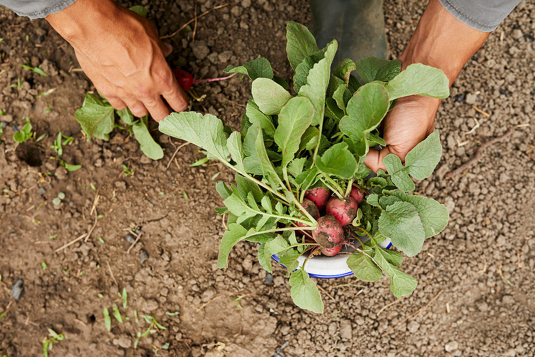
Input: Along the viewing direction, how far away is the dry twig located at (192, 20) (cm)? Number only.
Output: 70.7
Input: Check whether the distance from the camera to the red radish located at (191, 81) exceeds 110 centimeters. Return a boolean.
Output: false
Input: What depth does the camera see point (60, 252) at (cm)? Number only.
Output: 71.0
Input: How far from the camera would you say point (485, 194) is (cm)? Number only.
Output: 69.5
Input: does point (471, 261) sit further than 130 centimeters away from the lens
Return a boolean.
Output: false
Input: What's the distance between the dry twig located at (192, 20) and the red radish located at (191, 81) (cm)? Number only.
Output: 10.2
Input: the depth at point (153, 271) (cm)? Number only.
Output: 69.2
